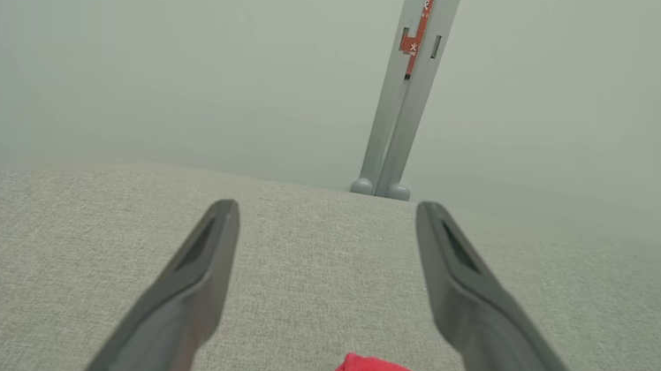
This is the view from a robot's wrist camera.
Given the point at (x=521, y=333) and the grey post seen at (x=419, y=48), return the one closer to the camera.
The point at (x=521, y=333).
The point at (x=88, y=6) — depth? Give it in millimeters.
606 mm.
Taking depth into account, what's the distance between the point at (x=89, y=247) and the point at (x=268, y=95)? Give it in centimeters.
45.0 cm.
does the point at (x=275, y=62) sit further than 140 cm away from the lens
No.
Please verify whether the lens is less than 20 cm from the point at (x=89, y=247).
No.
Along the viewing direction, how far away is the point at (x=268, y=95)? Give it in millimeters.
688 mm.
